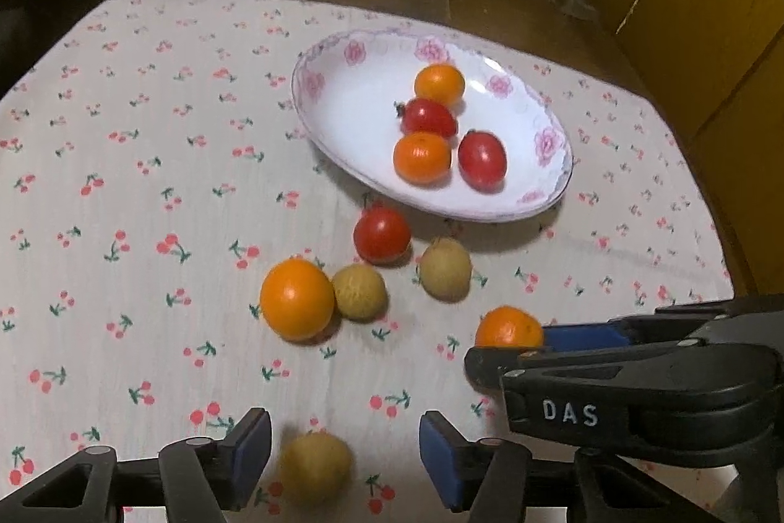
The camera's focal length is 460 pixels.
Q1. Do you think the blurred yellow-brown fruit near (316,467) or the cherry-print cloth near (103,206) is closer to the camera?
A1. The blurred yellow-brown fruit

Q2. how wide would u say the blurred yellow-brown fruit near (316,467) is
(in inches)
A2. ~1.2 in

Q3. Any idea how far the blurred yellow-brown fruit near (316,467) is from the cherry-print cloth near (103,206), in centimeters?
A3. ~17.8 cm

